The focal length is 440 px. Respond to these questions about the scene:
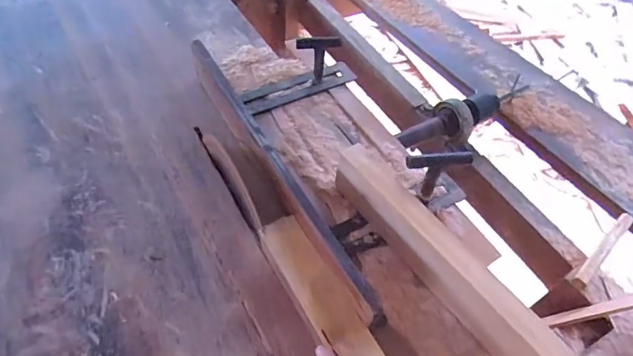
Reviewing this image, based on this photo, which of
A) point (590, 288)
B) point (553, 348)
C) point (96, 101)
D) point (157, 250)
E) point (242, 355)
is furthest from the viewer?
point (96, 101)

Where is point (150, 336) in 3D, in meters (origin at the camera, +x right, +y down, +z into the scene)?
(-0.221, 0.212, 0.584)

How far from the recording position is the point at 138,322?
594 millimetres

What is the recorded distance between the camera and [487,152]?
169.2 centimetres

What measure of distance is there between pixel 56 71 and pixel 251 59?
0.381m

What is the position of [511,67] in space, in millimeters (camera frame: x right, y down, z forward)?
(470, -266, 1059)

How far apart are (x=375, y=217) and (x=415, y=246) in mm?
93

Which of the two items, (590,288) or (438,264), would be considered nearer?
(438,264)

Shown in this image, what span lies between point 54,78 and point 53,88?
0.027m

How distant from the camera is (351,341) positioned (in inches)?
21.86

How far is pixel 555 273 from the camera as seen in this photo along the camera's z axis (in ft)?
2.651

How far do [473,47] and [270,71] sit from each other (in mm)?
568

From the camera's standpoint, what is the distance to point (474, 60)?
1.096 metres

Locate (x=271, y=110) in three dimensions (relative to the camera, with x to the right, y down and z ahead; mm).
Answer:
(-86, -127, 830)

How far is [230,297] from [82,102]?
484 mm

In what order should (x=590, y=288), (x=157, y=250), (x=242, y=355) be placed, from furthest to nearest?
(x=590, y=288), (x=157, y=250), (x=242, y=355)

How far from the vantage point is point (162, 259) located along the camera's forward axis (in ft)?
2.123

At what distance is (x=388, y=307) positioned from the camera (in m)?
0.625

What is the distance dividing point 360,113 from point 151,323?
508 mm

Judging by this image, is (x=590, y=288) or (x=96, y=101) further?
(x=96, y=101)

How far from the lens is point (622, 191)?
2.779 feet

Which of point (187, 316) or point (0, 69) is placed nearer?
point (187, 316)

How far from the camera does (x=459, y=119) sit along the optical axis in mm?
880
